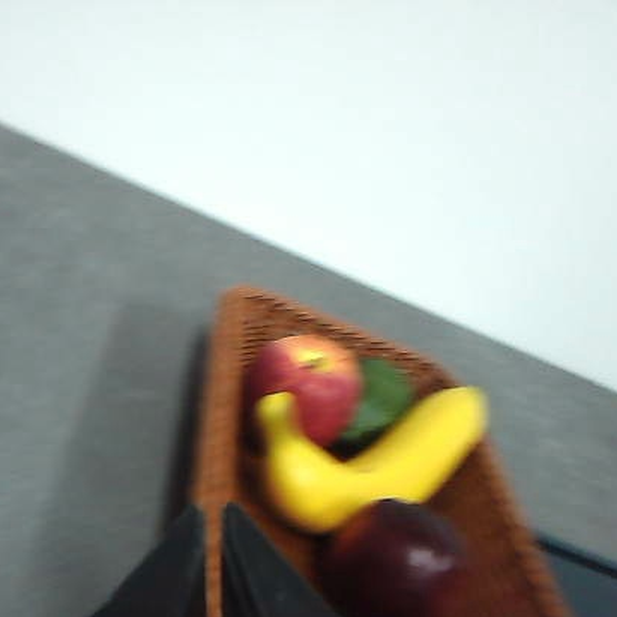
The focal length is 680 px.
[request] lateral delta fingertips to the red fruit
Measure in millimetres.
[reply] 51 millimeters to the right or so.
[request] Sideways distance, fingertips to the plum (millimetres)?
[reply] That's 81 millimeters to the right.
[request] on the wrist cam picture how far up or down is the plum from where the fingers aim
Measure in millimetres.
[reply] You need 126 millimeters down.
